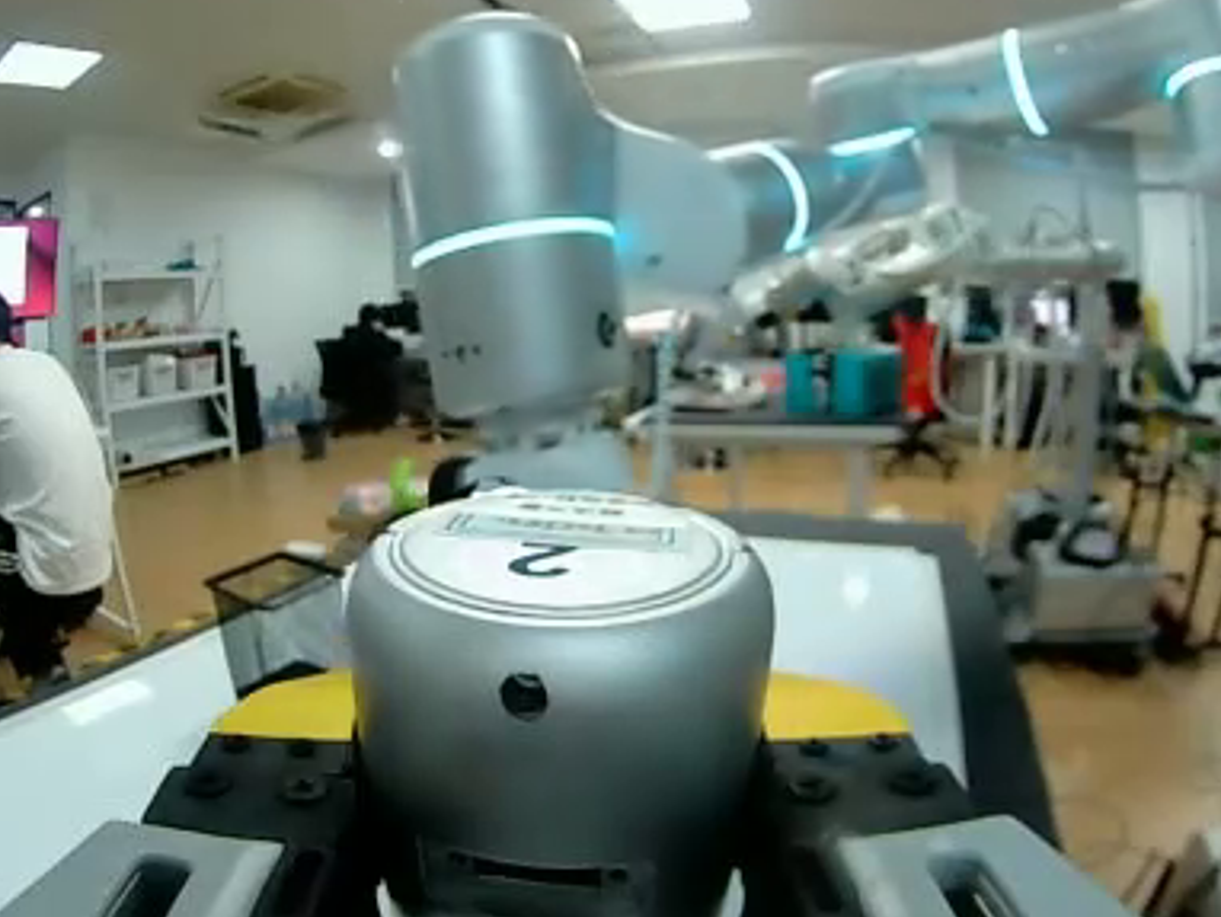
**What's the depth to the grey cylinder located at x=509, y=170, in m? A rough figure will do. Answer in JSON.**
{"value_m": 0.29}

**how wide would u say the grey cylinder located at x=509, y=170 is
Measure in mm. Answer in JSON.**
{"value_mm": 98}

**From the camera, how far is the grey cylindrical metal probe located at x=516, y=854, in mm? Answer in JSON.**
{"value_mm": 64}

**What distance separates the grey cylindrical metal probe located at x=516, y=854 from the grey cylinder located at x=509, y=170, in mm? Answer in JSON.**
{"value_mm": 268}

